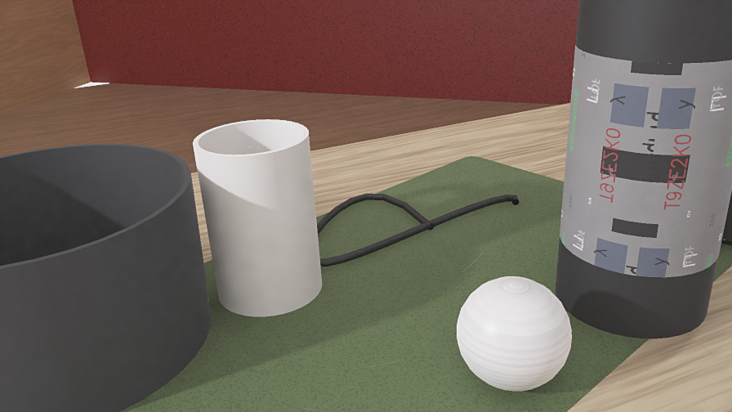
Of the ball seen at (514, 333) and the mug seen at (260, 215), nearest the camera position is the ball.
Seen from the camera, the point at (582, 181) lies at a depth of 357 mm.
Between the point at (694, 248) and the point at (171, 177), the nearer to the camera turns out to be the point at (694, 248).
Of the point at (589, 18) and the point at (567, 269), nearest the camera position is the point at (589, 18).
